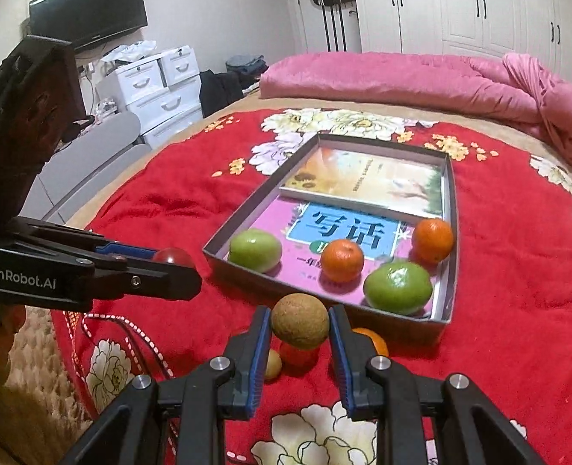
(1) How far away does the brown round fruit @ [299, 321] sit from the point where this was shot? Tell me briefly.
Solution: About 10.7 cm.
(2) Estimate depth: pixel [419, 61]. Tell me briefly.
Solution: The camera is 88.0 cm from pixel [419, 61].
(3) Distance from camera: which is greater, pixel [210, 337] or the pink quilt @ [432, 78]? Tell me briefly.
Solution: Looks like the pink quilt @ [432, 78].
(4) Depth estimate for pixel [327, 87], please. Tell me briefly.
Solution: It's roughly 70.6 cm from the lens.
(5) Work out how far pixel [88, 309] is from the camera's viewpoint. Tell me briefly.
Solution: 7.4 cm or so.
